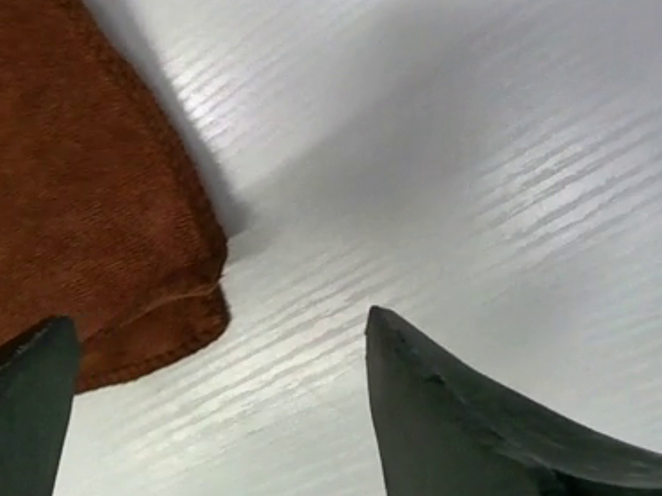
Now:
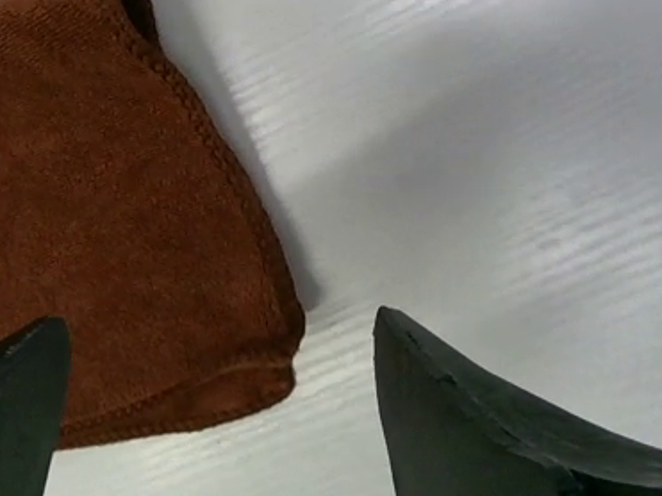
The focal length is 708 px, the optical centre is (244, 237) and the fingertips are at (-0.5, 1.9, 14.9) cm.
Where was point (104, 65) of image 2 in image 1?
out of view
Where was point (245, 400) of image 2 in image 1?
[178, 341]
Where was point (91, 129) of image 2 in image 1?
out of view
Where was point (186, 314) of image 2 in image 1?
[104, 253]
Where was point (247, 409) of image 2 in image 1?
[182, 351]
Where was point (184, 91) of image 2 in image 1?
[67, 0]
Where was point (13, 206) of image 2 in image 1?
out of view
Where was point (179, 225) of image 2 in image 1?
[84, 154]
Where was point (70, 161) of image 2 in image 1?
out of view
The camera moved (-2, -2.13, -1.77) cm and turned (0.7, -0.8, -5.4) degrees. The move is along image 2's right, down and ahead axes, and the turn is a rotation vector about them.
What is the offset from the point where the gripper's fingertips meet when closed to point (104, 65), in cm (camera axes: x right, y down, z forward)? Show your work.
In image 1: out of view, so can't triangulate
Depth: about 20.5 cm
Right of the camera = (x - centre x) * depth / focal length = (104 - 244) * 20.5 / 708 = -4.1 cm
Down from the camera = (y - centre y) * depth / focal length = (65 - 237) * 20.5 / 708 = -5.0 cm
Offset = (right, down, depth) - fingertips = (-4.1, -5.0, 20.5) - (-0.5, 1.9, 14.9) = (-3.6, -6.9, 5.6) cm
Would closing now pinch that exact spot? no
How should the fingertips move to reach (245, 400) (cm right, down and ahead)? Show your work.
In image 1: (178, 341)
Lens distortion: small
Corrected for the turn = (178, 341) rotated by (-0.7, 0.8, 5.4) degrees = (178, 343)
Parallax in x = 178 - 245 = -67 px
Pixels from centre = 178 - 244 = -66 px
Depth = (focal length * move right - pixels from centre * move ahead) / parallax = (708 * (-2) - (-66) * (-1.77)) / (-67) = (-1416 - 116.82) / (-67) = -1532.82 / (-67) = 22.9 cm
Right of the camera = (x - centre x) * depth / focal length = (245 - 244) * 22.9 / 708 = 0.0 cm
Down from the camera = (y - centre y) * depth / focal length = (400 - 237) * 22.9 / 708 = 5.3 cm
Offset = (right, down, depth) - fingertips = (0.0, 5.3, 22.9) - (-0.5, 1.9, 14.9) = (0.5, 3.4, 8.0) cm
Would closing now pinch that exact spot? no
